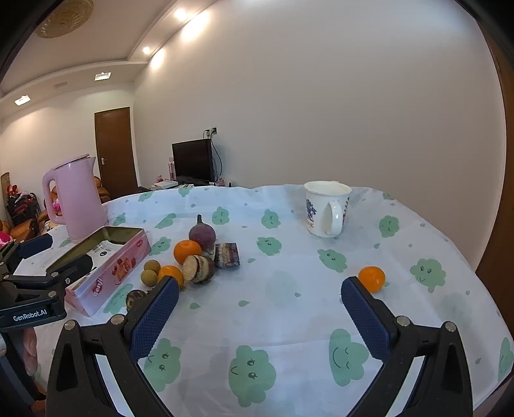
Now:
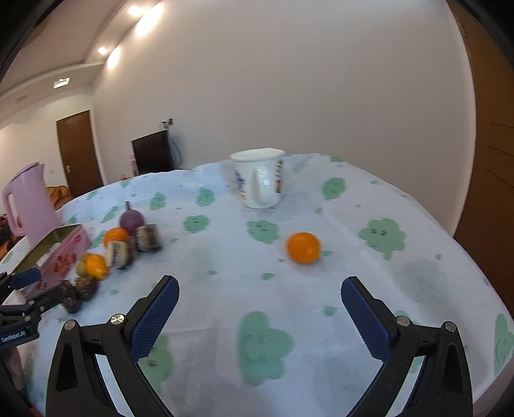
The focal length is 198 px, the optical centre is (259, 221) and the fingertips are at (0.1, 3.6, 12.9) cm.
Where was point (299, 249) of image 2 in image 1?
[369, 280]
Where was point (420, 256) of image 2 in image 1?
[455, 291]
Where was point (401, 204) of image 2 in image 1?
[444, 247]
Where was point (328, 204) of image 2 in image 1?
[384, 241]
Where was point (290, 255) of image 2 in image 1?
[361, 284]
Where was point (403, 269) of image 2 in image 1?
[441, 301]
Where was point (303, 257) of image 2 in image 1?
[372, 286]
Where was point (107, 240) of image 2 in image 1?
[178, 251]
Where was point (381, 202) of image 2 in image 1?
[428, 244]
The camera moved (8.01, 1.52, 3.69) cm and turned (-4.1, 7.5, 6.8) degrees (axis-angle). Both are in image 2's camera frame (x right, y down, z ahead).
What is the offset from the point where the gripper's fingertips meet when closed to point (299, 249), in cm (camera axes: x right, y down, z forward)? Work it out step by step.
Match in image 1: (369, 280)
Lens distortion: too large to triangulate
Depth ≈ 20.9 cm
Right of the camera ≈ 4.3 cm
Down from the camera ≈ 3.1 cm
From the fingertips = (right, down, depth) - fingertips = (4.3, 3.1, 20.9) - (0.1, 3.6, 12.9) = (4.2, -0.5, 8.0) cm
Between the fingers? no
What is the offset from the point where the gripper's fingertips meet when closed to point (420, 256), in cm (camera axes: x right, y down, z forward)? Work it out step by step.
Match in image 1: (455, 291)
Lens distortion: too large to triangulate
Depth ≈ 15.2 cm
Right of the camera ≈ 16.7 cm
Down from the camera ≈ 3.6 cm
From the fingertips = (right, down, depth) - fingertips = (16.7, 3.6, 15.2) - (0.1, 3.6, 12.9) = (16.6, 0.0, 2.3) cm
Between the fingers? no
